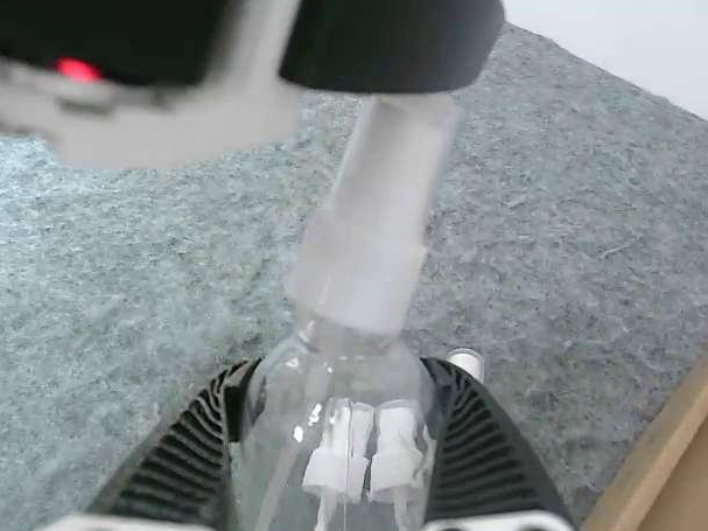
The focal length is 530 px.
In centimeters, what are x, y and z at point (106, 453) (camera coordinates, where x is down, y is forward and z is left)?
(7.7, 21.7, 10.1)

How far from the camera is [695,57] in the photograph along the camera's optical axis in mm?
401

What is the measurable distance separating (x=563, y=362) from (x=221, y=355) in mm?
162

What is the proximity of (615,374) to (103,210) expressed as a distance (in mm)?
273

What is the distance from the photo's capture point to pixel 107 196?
293mm

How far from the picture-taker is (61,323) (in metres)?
0.25

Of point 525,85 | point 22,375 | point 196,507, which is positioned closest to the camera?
point 196,507

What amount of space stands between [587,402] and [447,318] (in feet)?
0.24

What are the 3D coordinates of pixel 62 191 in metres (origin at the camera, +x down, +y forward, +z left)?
(-0.041, 0.294, 0.162)

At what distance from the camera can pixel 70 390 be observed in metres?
0.23

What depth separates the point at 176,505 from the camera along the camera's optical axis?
8.0 cm

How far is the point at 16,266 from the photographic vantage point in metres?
0.27

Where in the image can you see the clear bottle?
[331,361]

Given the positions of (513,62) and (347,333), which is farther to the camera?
(513,62)

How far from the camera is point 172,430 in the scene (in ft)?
0.31

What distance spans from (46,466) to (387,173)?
20.2 centimetres

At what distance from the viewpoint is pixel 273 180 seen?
0.30 m
